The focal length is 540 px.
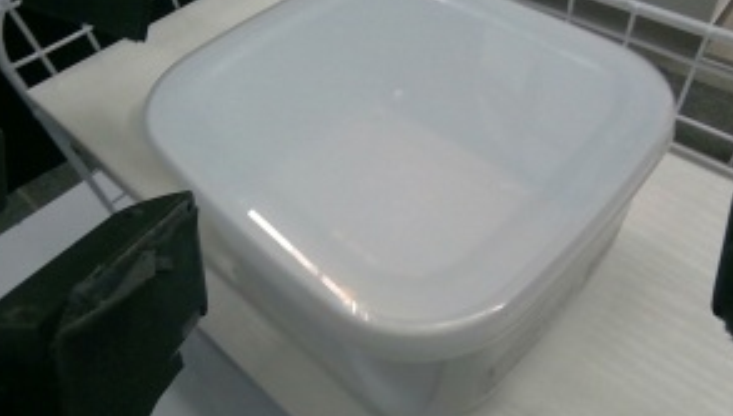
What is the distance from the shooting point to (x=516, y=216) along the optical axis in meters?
0.118

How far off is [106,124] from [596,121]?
0.219 m

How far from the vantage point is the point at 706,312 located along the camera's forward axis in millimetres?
164

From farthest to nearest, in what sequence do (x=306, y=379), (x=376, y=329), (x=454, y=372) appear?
(x=306, y=379) → (x=454, y=372) → (x=376, y=329)

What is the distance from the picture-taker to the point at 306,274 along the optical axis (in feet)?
0.382

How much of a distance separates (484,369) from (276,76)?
99 millimetres

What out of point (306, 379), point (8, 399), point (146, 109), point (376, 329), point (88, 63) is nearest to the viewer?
point (8, 399)

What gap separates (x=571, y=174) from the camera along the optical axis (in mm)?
124

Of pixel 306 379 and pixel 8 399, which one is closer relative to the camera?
pixel 8 399

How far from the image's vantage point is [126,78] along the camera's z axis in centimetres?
28.1

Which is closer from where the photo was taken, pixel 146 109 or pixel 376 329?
pixel 376 329

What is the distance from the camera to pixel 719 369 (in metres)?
0.154

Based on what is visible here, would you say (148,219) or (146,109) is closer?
(148,219)

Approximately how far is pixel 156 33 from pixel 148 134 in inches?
7.13

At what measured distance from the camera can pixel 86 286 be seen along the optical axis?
0.065 metres

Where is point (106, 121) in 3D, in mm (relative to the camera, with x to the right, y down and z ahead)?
(-120, -40, 260)

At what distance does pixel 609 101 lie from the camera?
13.8 centimetres

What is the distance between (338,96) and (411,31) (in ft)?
0.121

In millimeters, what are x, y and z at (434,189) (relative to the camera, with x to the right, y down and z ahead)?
(16, -5, 127)

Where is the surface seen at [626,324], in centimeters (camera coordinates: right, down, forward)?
(8.2, 3.6, 16.5)

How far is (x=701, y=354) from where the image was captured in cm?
15.7

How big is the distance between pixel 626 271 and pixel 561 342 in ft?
0.116

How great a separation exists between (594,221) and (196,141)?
0.101 meters
